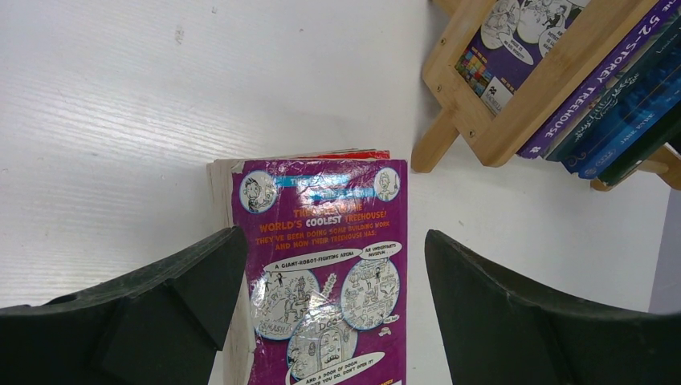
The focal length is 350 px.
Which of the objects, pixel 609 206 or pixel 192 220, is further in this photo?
pixel 609 206

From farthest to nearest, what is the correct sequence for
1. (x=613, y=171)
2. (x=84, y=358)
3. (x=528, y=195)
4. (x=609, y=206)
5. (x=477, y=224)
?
(x=609, y=206) > (x=528, y=195) > (x=477, y=224) > (x=613, y=171) > (x=84, y=358)

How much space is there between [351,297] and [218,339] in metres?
0.119

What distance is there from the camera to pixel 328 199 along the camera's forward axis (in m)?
0.213

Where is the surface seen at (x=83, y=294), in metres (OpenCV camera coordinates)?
(-0.059, 0.022, 0.078)

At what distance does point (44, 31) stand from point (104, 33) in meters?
0.035

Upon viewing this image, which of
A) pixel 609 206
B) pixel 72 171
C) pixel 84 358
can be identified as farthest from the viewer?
pixel 609 206

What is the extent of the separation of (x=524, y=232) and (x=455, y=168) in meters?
0.155

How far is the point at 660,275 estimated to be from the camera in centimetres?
64.5

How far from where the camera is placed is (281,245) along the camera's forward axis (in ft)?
0.650

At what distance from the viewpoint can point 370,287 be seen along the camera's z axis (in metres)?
0.235

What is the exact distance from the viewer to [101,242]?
0.862 feet

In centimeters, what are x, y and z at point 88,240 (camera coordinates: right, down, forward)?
(-19.3, 3.3, 25.9)

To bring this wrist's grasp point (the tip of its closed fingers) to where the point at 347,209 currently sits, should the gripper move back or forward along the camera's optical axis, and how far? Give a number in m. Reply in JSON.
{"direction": "forward", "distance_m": 0.071}

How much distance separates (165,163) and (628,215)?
0.702m

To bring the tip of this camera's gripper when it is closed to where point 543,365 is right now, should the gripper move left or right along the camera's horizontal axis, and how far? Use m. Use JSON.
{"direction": "right", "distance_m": 0.038}

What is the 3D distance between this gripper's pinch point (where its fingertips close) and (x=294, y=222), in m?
0.058

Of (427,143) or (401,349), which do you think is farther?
(427,143)

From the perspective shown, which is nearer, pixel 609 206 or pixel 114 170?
pixel 114 170

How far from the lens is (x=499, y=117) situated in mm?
280

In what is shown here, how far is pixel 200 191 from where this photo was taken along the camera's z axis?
0.954ft

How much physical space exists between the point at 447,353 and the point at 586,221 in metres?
0.544

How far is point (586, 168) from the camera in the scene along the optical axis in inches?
11.78

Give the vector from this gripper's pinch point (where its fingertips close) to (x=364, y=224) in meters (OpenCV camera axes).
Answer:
(0.018, 0.002, 0.080)

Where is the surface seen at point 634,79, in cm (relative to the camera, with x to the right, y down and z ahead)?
(21.0, -8.6, 25.1)

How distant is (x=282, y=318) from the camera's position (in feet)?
0.659

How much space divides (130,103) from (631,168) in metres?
0.422
